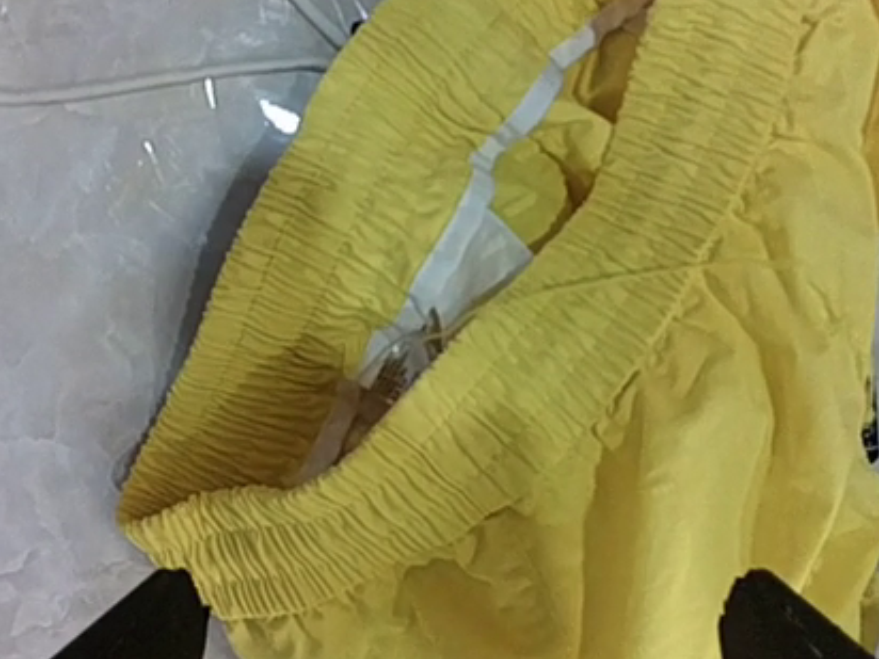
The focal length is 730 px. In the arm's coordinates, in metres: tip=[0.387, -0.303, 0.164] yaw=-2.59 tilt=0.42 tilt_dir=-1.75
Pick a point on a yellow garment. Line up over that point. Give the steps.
Yellow garment: pixel (585, 461)
Going straight down, the gripper lands at: (336, 354)
Offset right in the image ≈ 0.060 m
Offset up in the image ≈ -0.021 m
Image right, in the arm's axes = (cos(yaw), sin(yaw)) = (cos(-2.59), sin(-2.59)) = (-0.852, -0.524)
Image up, in the arm's axes = (-sin(yaw), cos(yaw)) = (0.524, -0.852)
Move = offset right × image right + offset up × image up = 0.060 × (-0.852, -0.524) + (-0.021) × (0.524, -0.852) = (-0.062, -0.014) m
Goal = tip + move = (0.387, -0.303) + (-0.062, -0.014) = (0.325, -0.317) m
Length of the move = √((-0.062)² + (-0.014)²) = 0.064 m
Lined up before the move (within 0.02 m)? 0.064 ≥ 0.02, so no
